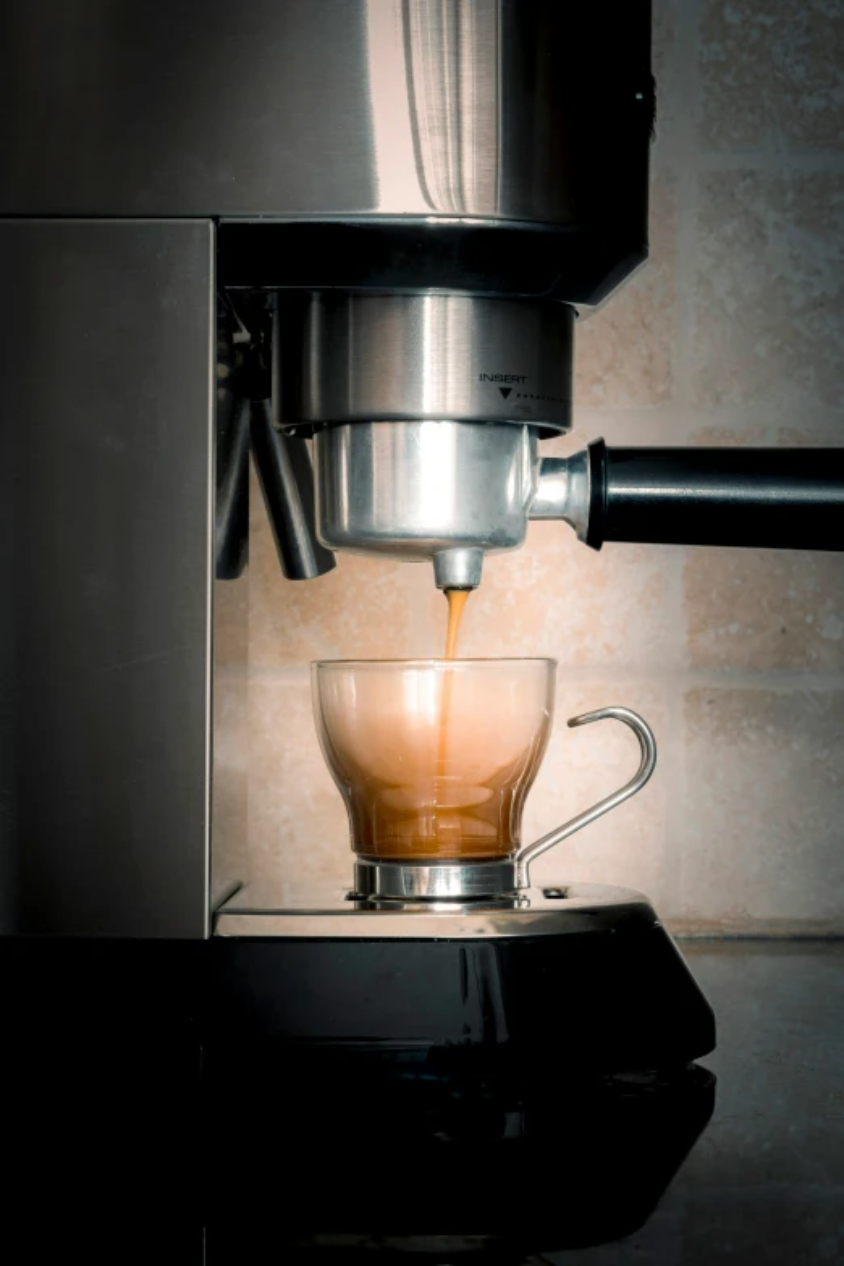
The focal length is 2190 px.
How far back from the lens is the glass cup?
Somewhere near 61.7 centimetres.
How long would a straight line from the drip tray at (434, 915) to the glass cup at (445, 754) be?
5.7 centimetres or so.
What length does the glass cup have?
Around 9.5 centimetres, longest side.
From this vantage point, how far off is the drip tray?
Maybe 57.7 centimetres.
